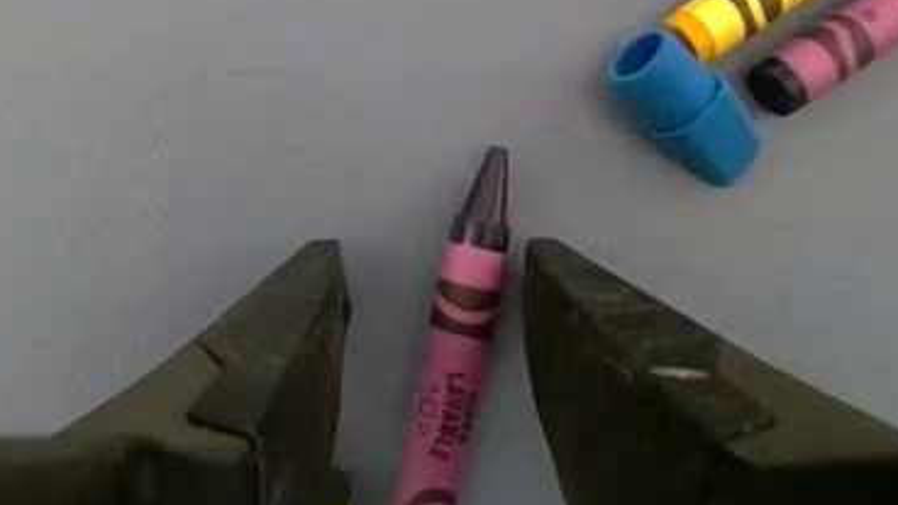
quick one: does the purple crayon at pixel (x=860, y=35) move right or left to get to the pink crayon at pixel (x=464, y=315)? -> left
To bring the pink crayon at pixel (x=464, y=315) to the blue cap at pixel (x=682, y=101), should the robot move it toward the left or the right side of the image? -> right
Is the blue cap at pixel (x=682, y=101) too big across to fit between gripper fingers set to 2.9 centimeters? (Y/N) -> N
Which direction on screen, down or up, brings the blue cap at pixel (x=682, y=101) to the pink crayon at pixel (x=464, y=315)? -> down
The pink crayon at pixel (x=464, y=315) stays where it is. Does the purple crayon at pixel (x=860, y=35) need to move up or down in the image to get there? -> down
